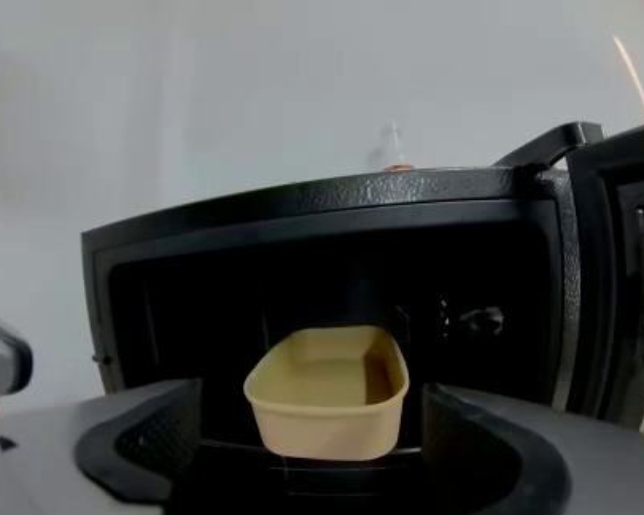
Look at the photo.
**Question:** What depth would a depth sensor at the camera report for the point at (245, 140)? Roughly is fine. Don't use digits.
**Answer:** fifty centimetres

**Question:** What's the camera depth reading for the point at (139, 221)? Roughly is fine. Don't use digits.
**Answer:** fifteen centimetres

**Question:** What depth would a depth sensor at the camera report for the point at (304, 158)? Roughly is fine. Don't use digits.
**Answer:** forty-eight centimetres

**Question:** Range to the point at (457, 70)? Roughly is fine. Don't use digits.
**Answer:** forty-three centimetres

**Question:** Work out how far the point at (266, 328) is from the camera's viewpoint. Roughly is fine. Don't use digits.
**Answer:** forty-two centimetres

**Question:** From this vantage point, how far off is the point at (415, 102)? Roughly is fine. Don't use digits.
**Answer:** forty-five centimetres

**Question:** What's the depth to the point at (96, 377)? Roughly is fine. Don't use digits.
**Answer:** thirty-five centimetres

